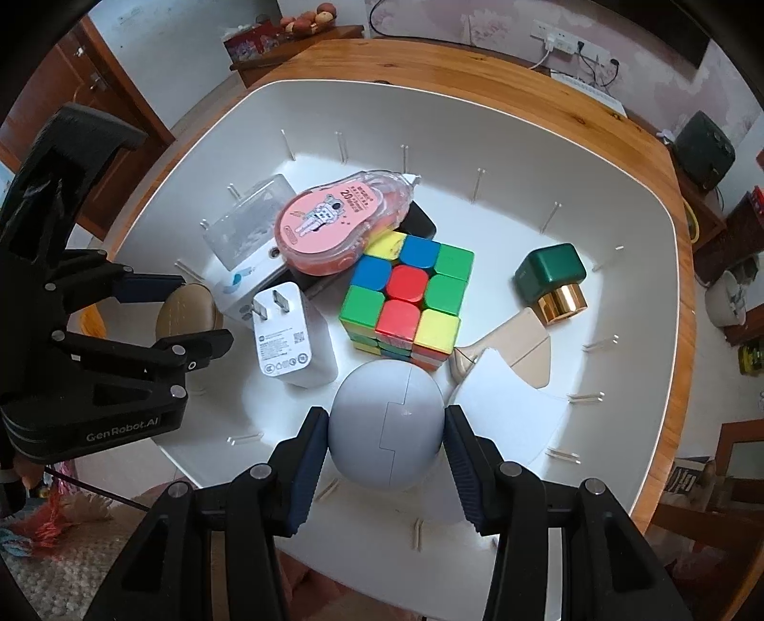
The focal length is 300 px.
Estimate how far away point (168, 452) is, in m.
0.096
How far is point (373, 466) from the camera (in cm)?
9.9
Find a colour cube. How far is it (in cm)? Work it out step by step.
Position in the image: (401, 307)
Opposite edges: (350, 284), (459, 313)
Span in the image = √((459 - 350)² + (313 - 284)²) = 113 px
True span ≈ 5.1 cm
Distance = focal length · true span / span in the image = 300 · 5.1 / 113 = 13.5 cm
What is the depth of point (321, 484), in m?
0.162
